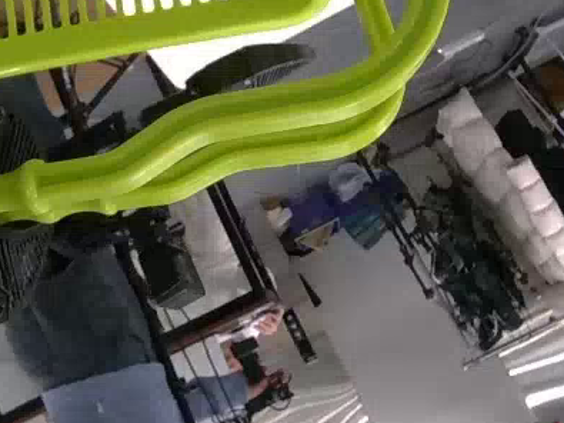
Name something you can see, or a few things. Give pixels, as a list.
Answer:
- green basket [144,36]
- joined handles [257,123]

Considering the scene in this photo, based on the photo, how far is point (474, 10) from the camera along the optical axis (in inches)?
111.47

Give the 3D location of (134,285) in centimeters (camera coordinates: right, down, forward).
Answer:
(-30.0, 15.0, 112.6)

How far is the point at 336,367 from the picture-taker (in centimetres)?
372.1

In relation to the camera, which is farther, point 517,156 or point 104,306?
point 517,156

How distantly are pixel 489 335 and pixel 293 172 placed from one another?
5.073 feet

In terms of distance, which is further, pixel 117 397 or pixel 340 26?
pixel 340 26

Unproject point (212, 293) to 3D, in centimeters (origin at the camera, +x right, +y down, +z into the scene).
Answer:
(-29.5, 34.4, 234.1)

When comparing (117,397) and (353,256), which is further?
(353,256)

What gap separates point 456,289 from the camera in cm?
314.0

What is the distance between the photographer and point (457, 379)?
465.1cm

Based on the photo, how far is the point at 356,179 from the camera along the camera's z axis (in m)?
4.134

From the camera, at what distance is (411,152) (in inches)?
139.52

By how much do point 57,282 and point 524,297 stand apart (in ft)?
10.286

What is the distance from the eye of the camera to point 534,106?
12.458 ft

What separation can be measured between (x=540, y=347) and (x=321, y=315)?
6.346ft

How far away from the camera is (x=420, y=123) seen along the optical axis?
144.52 inches

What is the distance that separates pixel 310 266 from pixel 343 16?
2989mm
